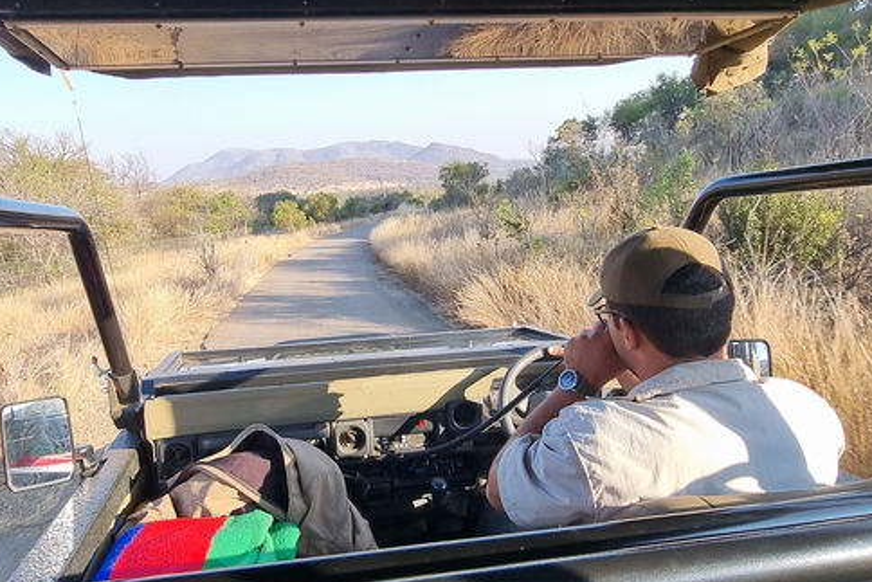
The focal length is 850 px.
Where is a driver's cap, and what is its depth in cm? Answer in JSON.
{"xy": [656, 269], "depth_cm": 145.1}
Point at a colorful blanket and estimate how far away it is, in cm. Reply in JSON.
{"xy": [197, 545], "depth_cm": 135.3}
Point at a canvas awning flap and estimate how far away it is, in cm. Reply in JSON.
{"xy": [393, 44], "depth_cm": 161.0}
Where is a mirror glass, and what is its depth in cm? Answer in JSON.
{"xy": [36, 444], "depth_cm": 151.6}
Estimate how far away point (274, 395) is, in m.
2.253
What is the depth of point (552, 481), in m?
1.374
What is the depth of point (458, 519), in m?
2.271
